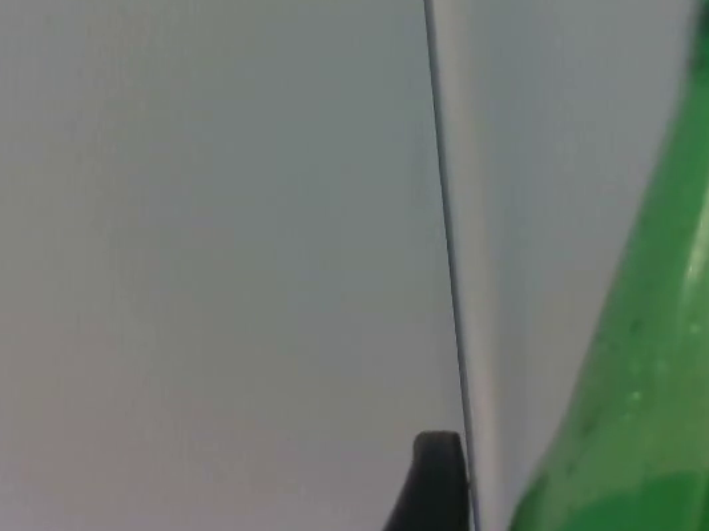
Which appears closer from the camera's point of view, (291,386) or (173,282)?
(173,282)

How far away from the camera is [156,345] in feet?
0.787

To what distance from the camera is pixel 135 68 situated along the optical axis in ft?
0.700

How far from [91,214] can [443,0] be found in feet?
0.387

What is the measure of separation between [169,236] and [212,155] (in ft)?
0.084

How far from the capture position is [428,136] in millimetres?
254

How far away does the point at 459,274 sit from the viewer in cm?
27.6

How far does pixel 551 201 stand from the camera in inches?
11.09

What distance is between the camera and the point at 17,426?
23.1cm

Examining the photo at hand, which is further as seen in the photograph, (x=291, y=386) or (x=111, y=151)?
(x=291, y=386)

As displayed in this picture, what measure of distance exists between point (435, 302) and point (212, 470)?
90 mm

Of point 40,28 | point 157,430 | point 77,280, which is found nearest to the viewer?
point 40,28

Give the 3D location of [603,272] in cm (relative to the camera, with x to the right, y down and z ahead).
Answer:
(9.2, 0.2, 30.0)

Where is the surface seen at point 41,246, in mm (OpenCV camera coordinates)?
(-82, -5, 219)

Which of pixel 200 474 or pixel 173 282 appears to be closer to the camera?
pixel 173 282

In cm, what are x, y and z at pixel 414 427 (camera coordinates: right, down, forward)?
(2.1, 5.7, 28.8)

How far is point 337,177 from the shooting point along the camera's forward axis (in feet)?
0.808

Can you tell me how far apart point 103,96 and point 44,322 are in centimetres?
6.3

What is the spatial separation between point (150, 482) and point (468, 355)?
0.372 feet

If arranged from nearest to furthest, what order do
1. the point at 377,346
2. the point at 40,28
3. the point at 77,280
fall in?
1. the point at 40,28
2. the point at 77,280
3. the point at 377,346

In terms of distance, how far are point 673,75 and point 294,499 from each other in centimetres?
19.6

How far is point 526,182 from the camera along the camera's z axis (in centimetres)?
27.5

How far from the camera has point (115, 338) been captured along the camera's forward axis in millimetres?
234
